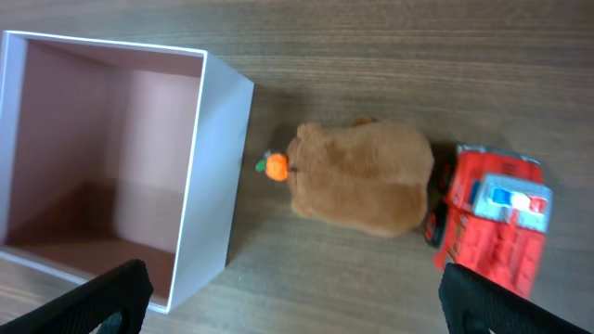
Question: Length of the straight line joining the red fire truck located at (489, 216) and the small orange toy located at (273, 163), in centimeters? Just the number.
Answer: 15.4

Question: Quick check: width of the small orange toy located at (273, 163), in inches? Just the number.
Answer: 0.8

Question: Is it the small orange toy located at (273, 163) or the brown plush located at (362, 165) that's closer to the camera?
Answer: brown plush

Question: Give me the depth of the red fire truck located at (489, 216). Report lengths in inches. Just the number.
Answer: 7.4

